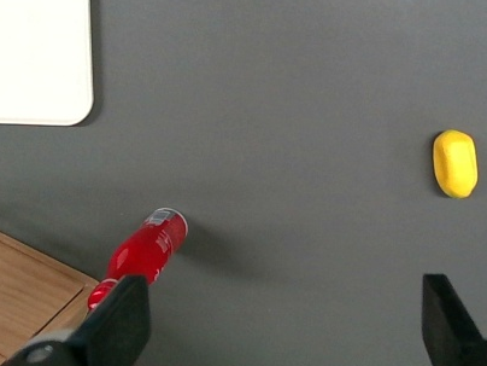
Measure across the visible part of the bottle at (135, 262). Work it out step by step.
Actual span ≈ 5.1 cm
Endpoints: (116, 248), (157, 277)
Span in pixels = √((157 - 116)² + (277 - 248)²) = 50 px
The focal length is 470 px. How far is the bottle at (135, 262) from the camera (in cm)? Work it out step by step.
Distance from the camera = focal length · actual span / span in pixels = 470 · 5.1 / 50 = 47.9 cm
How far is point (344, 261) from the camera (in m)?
0.604
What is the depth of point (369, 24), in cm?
56.1
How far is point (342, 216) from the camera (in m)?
0.595
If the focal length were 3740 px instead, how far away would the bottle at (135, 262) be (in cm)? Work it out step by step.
Distance from the camera = focal length · actual span / span in pixels = 3740 · 5.1 / 50 = 381.5 cm
